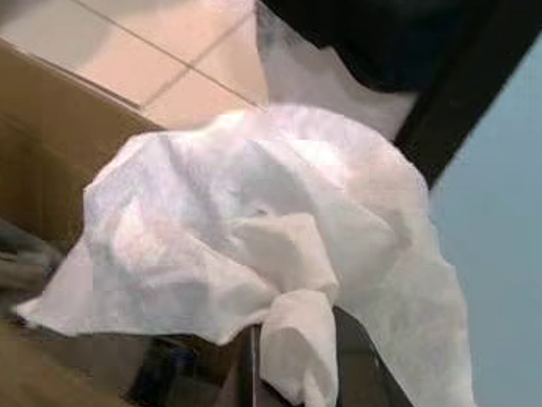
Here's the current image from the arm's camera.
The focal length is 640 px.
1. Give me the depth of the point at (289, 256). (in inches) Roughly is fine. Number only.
4
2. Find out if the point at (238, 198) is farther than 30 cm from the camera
No
